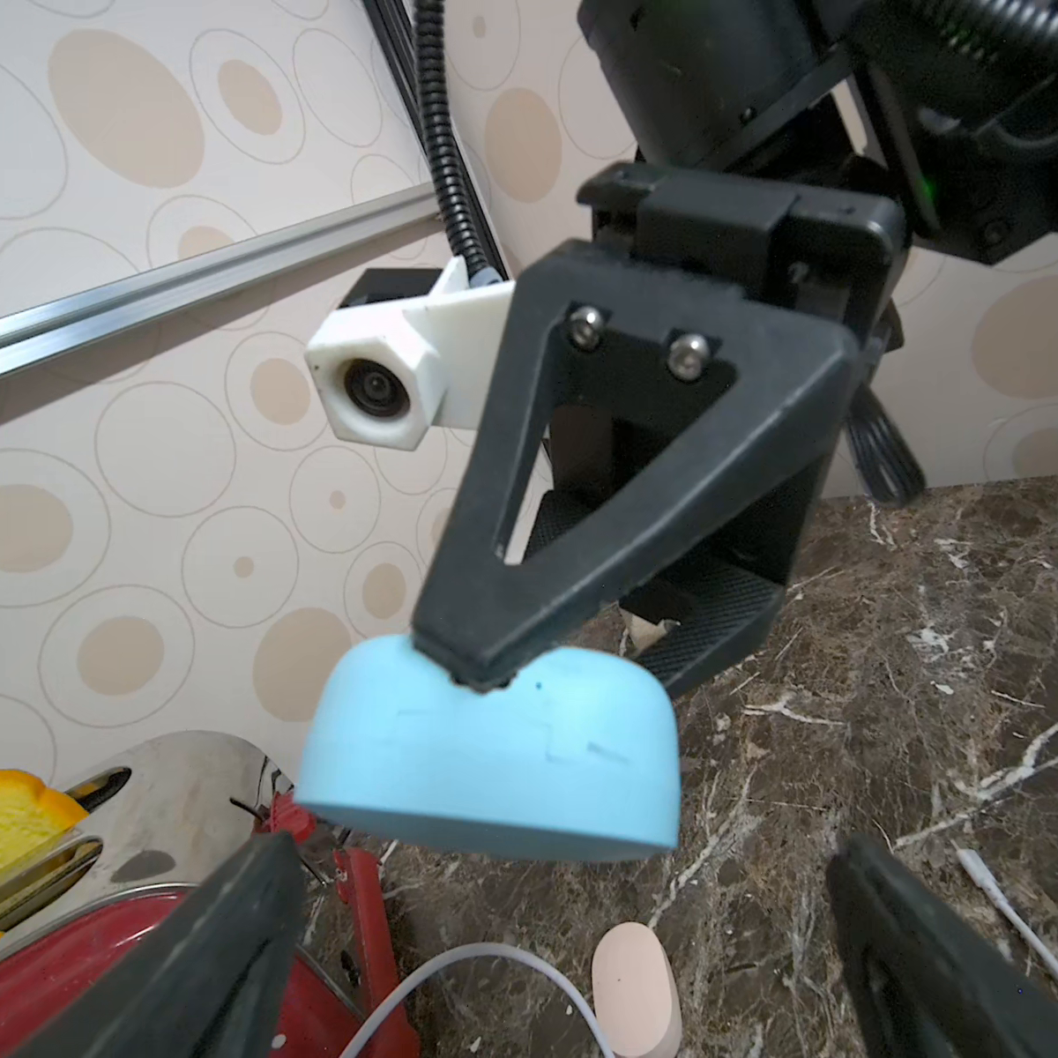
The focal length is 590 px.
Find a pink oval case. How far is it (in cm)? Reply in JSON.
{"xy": [635, 987], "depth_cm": 29.7}
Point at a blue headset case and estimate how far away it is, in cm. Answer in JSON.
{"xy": [490, 771], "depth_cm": 8.0}
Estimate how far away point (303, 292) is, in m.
0.59
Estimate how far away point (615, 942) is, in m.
0.32
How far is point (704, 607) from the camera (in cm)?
14.2
